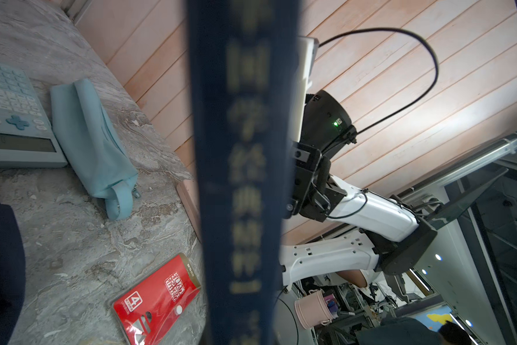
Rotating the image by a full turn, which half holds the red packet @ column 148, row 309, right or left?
left
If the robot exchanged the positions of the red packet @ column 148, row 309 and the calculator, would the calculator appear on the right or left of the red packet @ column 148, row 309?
right
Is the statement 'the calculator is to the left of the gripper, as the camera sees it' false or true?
true
